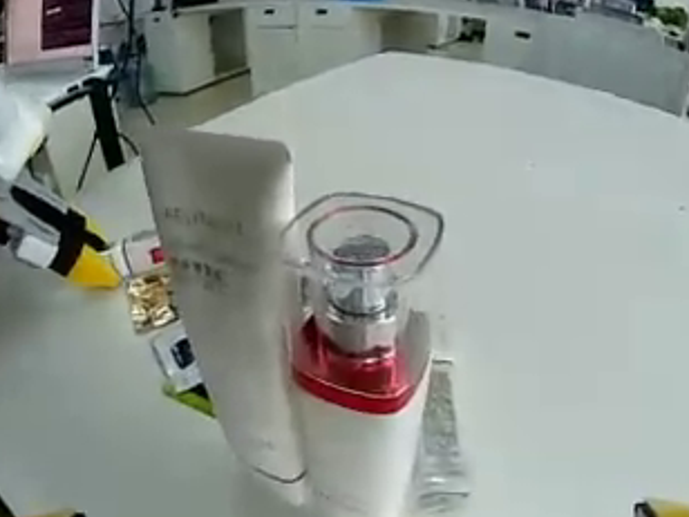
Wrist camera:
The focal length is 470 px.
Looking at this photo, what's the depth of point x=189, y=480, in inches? Maybe 8.9 in.
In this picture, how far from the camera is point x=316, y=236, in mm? About 119 mm from the camera.
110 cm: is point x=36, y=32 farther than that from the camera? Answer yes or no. No
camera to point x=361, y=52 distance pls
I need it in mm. 2588 mm or so.
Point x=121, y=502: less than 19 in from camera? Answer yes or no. Yes
